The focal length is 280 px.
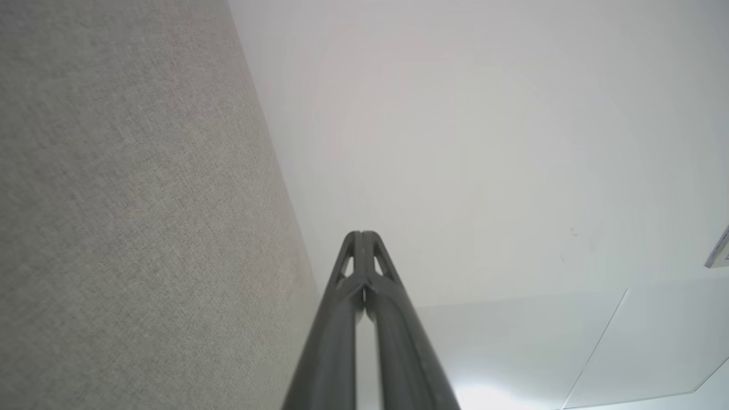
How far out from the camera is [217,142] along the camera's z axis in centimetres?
26.0

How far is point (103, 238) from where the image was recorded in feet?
0.485

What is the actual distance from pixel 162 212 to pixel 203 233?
0.042 m

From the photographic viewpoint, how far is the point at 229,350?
0.239 meters

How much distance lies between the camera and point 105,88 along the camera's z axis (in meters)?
0.158

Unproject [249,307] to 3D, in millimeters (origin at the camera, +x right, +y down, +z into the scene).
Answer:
(-112, 112, 277)

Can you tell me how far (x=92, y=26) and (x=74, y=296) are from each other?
148mm

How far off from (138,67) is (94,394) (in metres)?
0.193

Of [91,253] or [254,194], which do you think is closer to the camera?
[91,253]

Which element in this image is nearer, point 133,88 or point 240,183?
point 133,88

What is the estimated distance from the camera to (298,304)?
41.5 cm

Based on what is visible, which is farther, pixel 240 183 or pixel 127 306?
pixel 240 183

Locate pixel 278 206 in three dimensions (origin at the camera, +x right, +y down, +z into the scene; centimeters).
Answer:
(-11.7, 1.7, 39.3)

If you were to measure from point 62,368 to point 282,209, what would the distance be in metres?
0.293

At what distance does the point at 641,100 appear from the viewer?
0.466 m

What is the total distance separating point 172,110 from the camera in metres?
0.209

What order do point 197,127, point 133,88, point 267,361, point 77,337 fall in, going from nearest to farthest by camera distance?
point 77,337
point 133,88
point 197,127
point 267,361

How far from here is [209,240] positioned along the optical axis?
9.09 inches

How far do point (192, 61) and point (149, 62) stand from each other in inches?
2.10

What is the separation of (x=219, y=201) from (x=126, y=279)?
0.102 metres

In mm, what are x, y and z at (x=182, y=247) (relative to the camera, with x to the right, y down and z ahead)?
(-129, 38, 201)

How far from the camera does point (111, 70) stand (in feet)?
0.535

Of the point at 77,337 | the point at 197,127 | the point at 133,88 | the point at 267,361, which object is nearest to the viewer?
the point at 77,337
